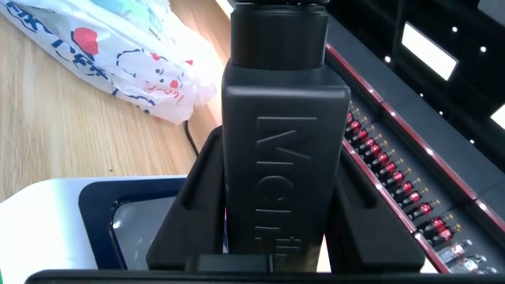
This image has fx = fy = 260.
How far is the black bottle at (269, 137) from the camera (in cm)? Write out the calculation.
Actual size ~ 3.3 cm
Endpoints: (224, 136), (342, 139)
Size in pixels = sqrt((342 - 224)**2 + (139 - 136)**2) = 118 px
Depth = focal length * actual size / size in pixels = 260 * 3.3 / 118 = 7.3 cm
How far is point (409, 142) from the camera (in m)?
1.83
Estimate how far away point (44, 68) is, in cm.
19.6
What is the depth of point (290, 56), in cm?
7.3
